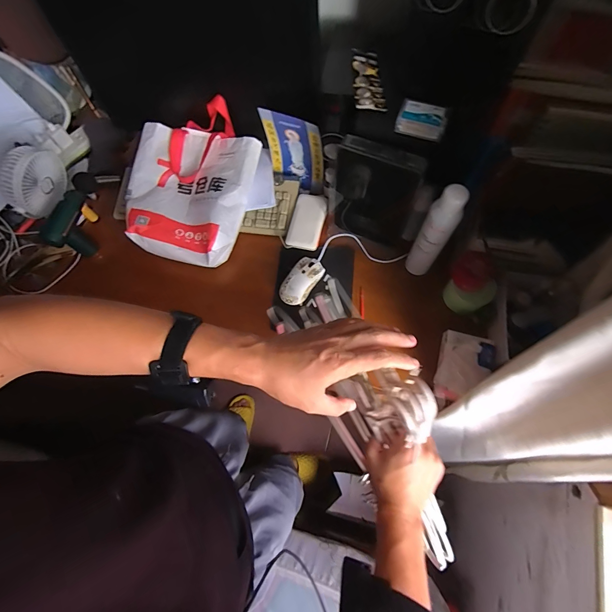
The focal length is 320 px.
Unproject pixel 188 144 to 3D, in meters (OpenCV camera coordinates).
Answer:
(-0.286, -0.395, 0.784)

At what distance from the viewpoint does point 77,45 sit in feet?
2.461

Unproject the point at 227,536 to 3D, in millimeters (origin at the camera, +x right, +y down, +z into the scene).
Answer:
(-98, 287, 399)

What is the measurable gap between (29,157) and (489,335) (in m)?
1.031

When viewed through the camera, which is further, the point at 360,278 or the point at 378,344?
the point at 360,278

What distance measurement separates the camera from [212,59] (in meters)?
0.696

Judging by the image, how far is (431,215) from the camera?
57.6 centimetres

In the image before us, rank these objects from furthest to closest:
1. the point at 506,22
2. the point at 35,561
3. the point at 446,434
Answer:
the point at 446,434 → the point at 506,22 → the point at 35,561

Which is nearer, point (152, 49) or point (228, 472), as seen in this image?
point (228, 472)

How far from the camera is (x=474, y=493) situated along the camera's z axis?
2.907 feet

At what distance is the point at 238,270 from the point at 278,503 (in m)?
0.509

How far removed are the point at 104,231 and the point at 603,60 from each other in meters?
1.143

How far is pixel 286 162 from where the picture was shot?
31.55 inches

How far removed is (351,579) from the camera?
37.9 centimetres

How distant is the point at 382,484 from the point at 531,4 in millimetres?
632

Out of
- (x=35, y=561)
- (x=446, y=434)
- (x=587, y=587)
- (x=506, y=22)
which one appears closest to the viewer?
(x=35, y=561)

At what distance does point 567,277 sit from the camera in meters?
0.619

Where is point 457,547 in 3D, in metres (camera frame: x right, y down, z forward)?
(0.409, 0.651, 0.867)

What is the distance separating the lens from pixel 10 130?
2.684ft

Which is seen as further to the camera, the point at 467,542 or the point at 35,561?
the point at 467,542

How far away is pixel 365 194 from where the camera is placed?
0.851 m

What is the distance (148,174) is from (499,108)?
2.453 ft
